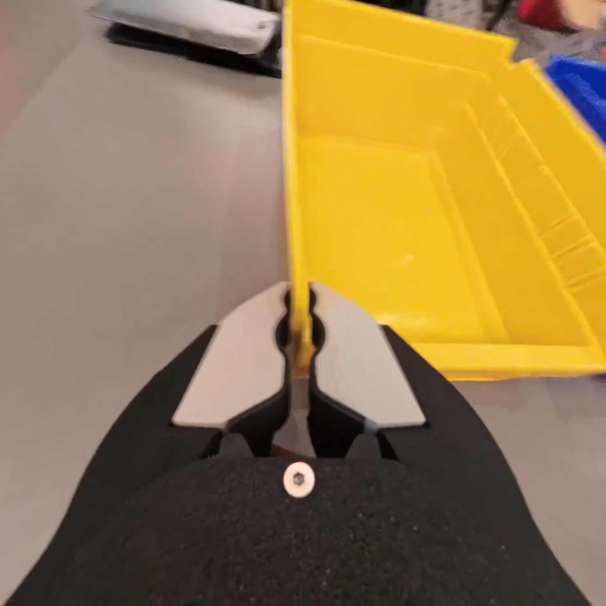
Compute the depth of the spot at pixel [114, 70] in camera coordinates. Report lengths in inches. 11.3
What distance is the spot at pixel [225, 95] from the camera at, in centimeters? 29.9
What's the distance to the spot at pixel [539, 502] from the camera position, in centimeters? 16.6
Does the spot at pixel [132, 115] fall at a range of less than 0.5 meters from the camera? Yes
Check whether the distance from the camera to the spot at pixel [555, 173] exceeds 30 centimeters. No
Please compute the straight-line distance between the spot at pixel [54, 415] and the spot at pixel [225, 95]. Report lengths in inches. 13.7
